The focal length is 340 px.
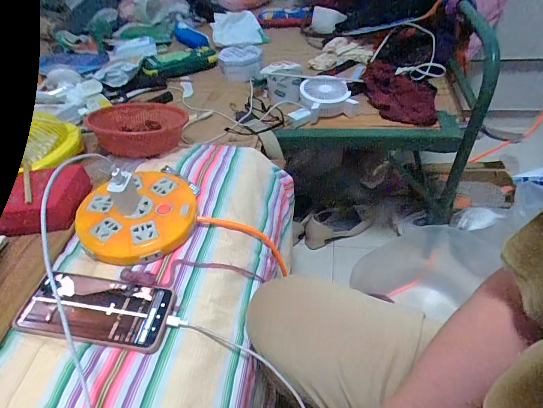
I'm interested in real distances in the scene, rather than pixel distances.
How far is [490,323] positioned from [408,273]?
76.6cm

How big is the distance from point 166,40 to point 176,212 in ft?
4.67

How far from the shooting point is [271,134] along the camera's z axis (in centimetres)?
80.4

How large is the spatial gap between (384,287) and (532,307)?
2.672 feet

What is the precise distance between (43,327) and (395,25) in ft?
3.33

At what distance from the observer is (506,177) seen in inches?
44.24

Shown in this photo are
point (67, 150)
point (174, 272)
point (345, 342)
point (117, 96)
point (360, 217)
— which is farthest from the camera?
point (360, 217)

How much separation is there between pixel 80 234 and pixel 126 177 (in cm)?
9.8

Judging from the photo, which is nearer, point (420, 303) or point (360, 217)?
point (420, 303)

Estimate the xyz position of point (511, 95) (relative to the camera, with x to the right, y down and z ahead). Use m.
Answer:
(0.902, -0.409, 1.292)

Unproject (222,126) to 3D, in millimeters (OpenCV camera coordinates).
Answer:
(-118, -185, 821)

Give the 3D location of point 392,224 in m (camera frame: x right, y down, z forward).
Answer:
(0.383, 0.066, 1.087)

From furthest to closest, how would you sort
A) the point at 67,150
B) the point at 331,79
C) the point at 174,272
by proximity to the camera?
1. the point at 331,79
2. the point at 67,150
3. the point at 174,272

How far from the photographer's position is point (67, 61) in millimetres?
1224

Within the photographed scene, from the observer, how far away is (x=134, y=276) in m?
0.42

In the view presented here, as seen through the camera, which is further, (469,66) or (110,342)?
(469,66)

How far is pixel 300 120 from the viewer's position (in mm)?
828

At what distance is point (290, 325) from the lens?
384mm

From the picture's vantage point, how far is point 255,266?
1.681ft

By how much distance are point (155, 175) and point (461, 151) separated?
683mm

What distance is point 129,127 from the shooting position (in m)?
0.72

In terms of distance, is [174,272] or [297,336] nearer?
[297,336]

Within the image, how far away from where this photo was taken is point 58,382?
0.34m
